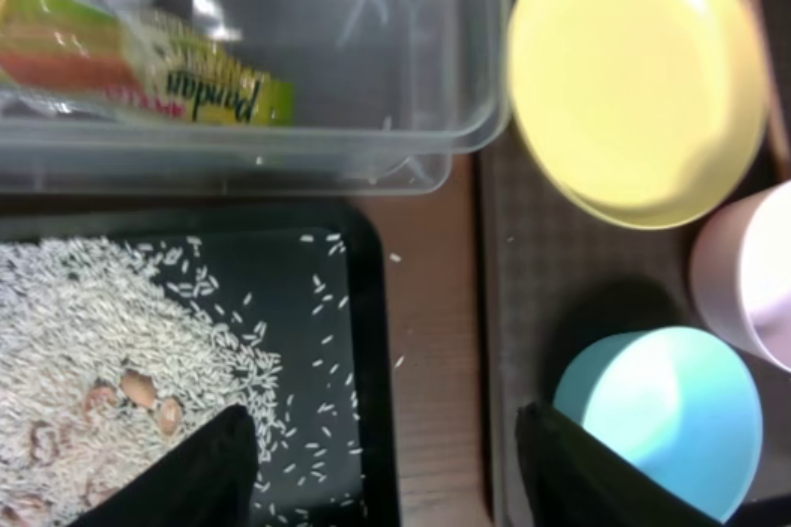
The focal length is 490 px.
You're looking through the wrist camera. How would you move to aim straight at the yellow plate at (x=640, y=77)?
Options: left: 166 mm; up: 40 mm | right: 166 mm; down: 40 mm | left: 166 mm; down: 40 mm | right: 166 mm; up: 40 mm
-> right: 166 mm; up: 40 mm
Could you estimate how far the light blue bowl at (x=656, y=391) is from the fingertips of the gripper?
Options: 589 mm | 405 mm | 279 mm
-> 279 mm
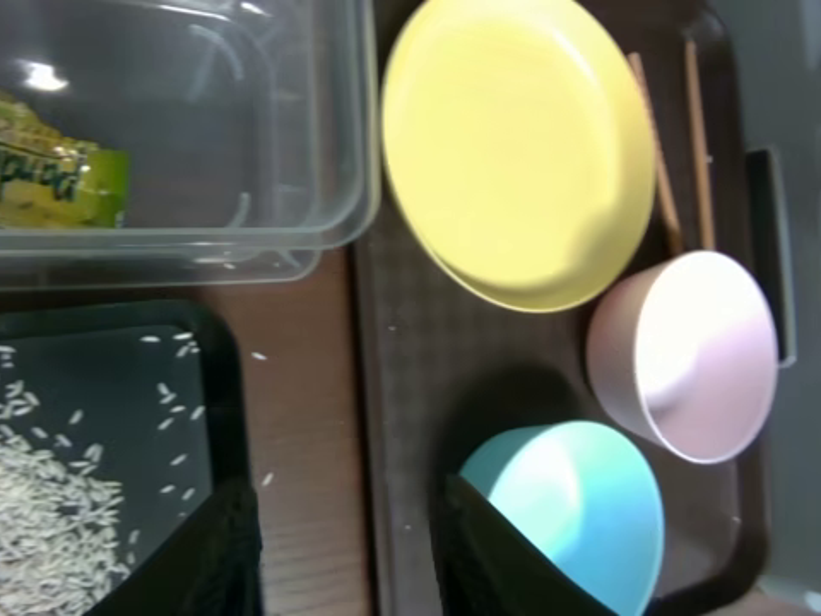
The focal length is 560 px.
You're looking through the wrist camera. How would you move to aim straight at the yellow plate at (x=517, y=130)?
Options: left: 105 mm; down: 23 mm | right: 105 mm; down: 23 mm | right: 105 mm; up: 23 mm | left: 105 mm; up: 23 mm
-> right: 105 mm; up: 23 mm
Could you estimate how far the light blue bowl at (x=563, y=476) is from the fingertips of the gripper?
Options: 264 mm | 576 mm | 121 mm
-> 264 mm
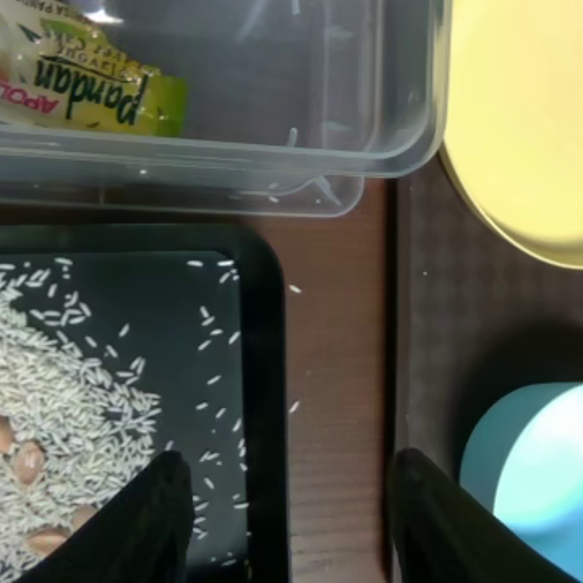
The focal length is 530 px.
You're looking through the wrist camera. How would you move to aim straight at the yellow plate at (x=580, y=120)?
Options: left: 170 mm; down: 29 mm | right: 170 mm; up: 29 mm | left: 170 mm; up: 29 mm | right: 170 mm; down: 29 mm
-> right: 170 mm; up: 29 mm
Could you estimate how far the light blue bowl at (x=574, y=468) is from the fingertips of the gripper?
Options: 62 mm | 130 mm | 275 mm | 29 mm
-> 275 mm
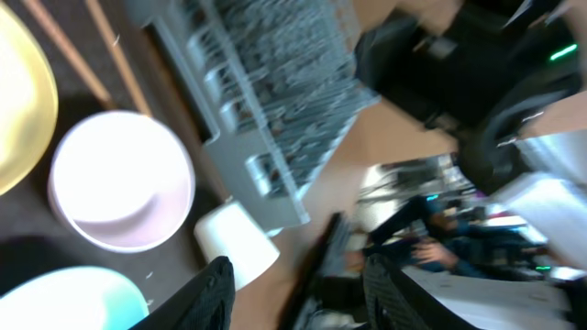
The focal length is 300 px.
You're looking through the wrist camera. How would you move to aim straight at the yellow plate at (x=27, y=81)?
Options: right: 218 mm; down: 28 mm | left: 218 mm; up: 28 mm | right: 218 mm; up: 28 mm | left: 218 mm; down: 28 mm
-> left: 218 mm; up: 28 mm
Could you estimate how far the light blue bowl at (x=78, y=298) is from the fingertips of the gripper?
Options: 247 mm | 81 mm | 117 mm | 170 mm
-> 247 mm
